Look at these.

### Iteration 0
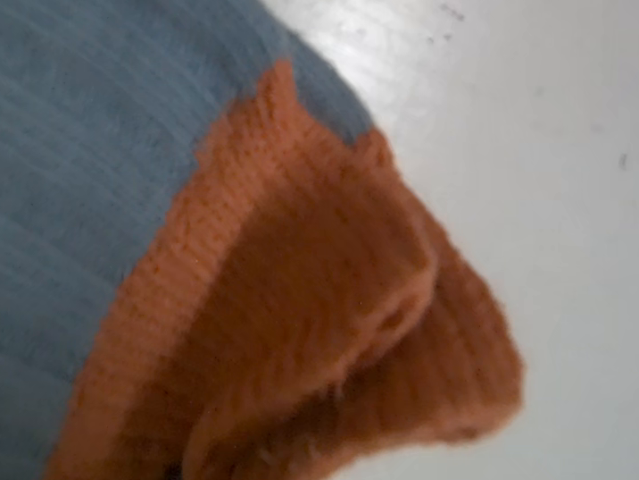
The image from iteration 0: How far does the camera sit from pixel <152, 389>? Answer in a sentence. The distance from the camera to pixel <152, 389> is 8.3 centimetres.

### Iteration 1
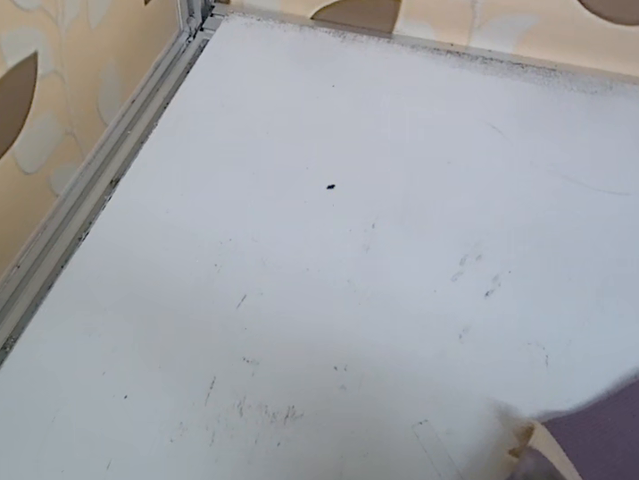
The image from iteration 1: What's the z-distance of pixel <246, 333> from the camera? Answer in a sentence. Along the camera's viewing axis, pixel <246, 333> is 44.1 centimetres out.
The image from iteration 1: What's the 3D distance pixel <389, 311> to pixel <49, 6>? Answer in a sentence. The distance separating pixel <389, 311> and pixel <49, 6> is roughly 35.9 centimetres.

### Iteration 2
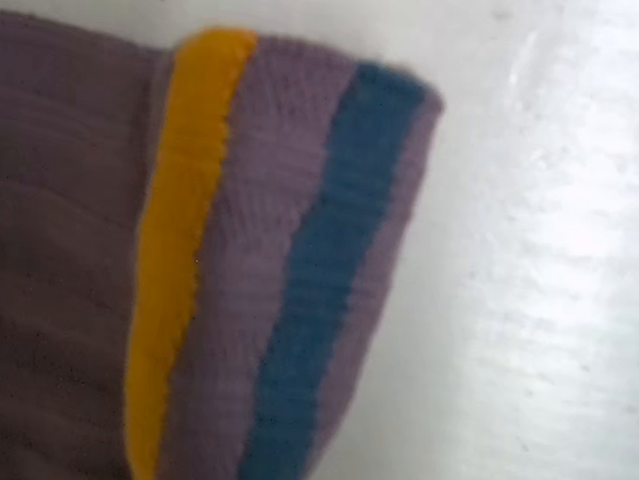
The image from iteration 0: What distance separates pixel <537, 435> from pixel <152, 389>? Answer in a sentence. In the real scene, pixel <537, 435> and pixel <152, 389> are separated by 8.3 centimetres, point to point.

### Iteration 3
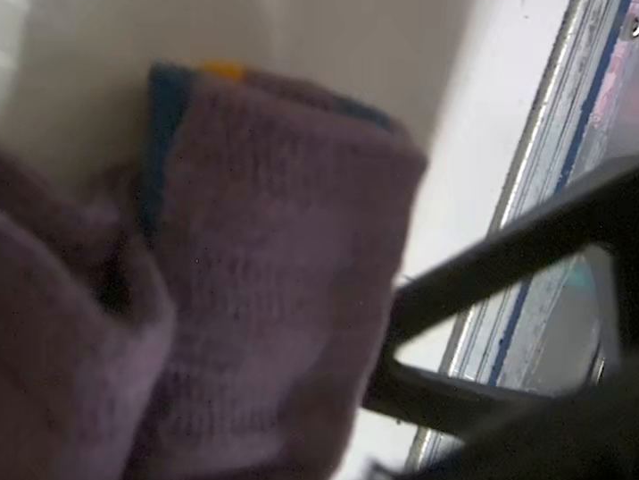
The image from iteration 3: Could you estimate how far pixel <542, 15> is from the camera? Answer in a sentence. Judging by eye, pixel <542, 15> is 20.9 centimetres from the camera.
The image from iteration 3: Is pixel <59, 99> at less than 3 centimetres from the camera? No
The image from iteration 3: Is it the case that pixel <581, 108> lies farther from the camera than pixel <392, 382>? Yes
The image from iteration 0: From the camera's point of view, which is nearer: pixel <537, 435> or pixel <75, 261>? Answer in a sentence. Between pixel <537, 435> and pixel <75, 261>, the one closer to the camera is pixel <75, 261>.
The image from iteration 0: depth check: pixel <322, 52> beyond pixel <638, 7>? No
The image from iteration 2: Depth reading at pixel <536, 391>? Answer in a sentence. The distance between the lens and pixel <536, 391> is 10.7 centimetres.
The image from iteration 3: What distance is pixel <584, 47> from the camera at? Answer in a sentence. Measured from the camera, pixel <584, 47> is 25.9 centimetres away.
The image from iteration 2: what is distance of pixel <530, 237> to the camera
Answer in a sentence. Pixel <530, 237> has a depth from the camera of 10.1 centimetres.
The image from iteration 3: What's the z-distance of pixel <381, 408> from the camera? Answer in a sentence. Pixel <381, 408> is at a depth of 13.4 centimetres.
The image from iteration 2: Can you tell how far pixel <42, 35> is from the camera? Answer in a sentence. From where the picture was taken, pixel <42, 35> is about 8.6 centimetres away.
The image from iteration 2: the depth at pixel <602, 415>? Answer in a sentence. Along the camera's viewing axis, pixel <602, 415> is 10.8 centimetres out.
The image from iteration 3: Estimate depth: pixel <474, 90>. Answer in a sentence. The estimated depth of pixel <474, 90> from the camera is 17.9 centimetres.
